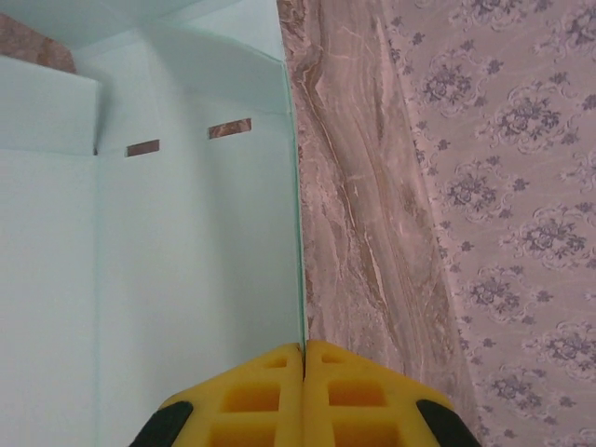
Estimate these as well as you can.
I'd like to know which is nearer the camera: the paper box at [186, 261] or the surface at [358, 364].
surface at [358, 364]
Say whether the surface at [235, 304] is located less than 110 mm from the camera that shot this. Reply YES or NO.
NO.
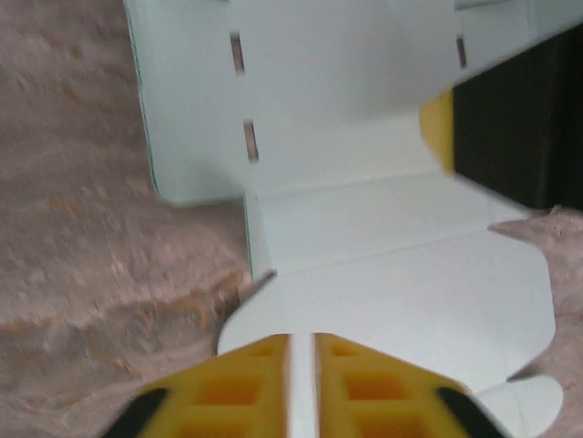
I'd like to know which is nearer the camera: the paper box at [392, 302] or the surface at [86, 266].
surface at [86, 266]
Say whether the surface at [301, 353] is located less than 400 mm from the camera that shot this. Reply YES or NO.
YES.
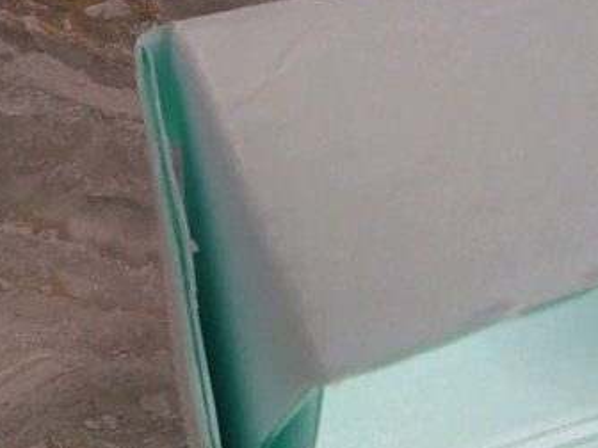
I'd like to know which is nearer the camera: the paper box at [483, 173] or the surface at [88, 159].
paper box at [483, 173]
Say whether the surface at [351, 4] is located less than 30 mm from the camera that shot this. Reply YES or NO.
NO.
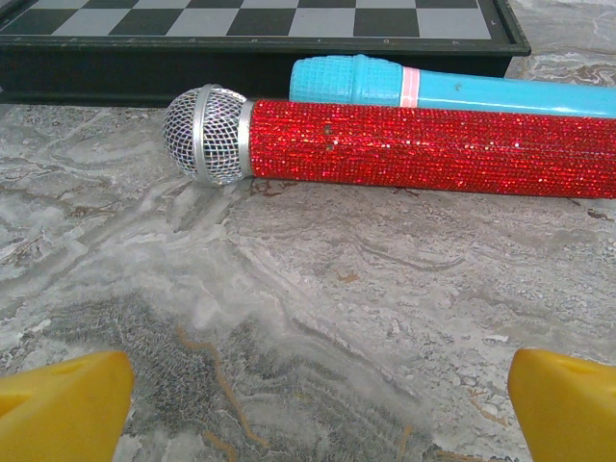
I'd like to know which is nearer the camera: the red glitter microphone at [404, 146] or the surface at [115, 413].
surface at [115, 413]
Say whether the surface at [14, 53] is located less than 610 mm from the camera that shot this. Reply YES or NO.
YES.
